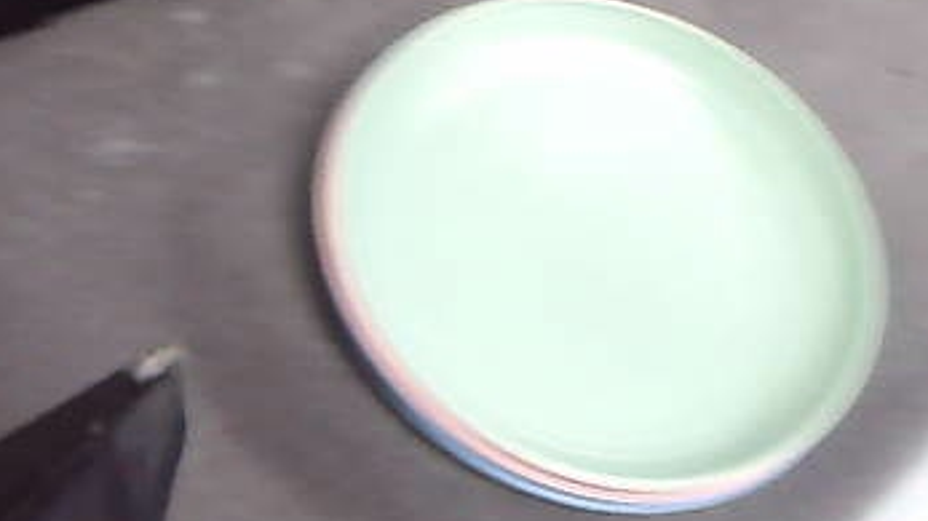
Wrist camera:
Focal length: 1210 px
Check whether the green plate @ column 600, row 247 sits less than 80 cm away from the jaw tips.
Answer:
Yep
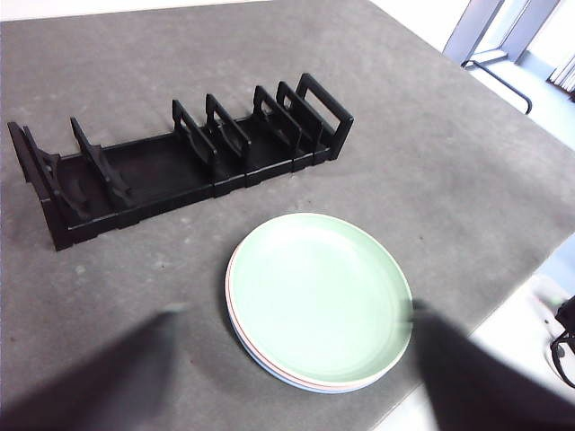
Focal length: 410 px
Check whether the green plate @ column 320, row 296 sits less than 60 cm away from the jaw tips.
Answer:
Yep
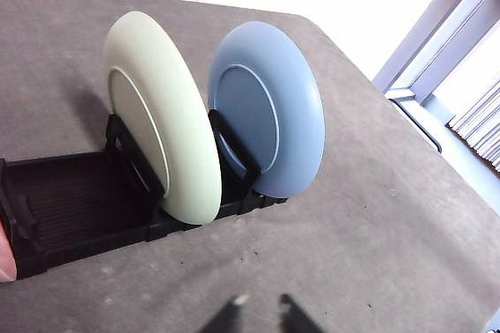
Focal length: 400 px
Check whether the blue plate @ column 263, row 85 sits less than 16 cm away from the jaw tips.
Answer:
Nope
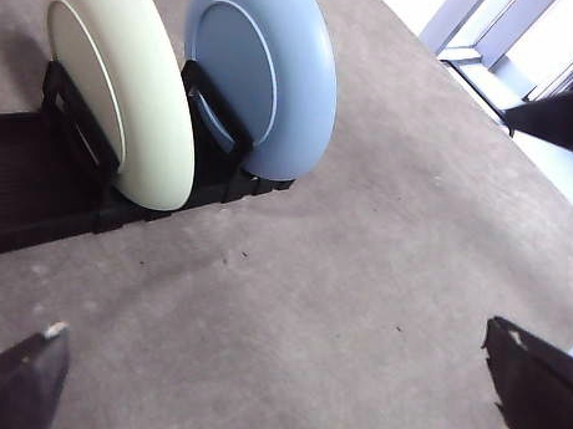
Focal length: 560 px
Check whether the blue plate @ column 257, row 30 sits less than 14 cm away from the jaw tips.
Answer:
Nope
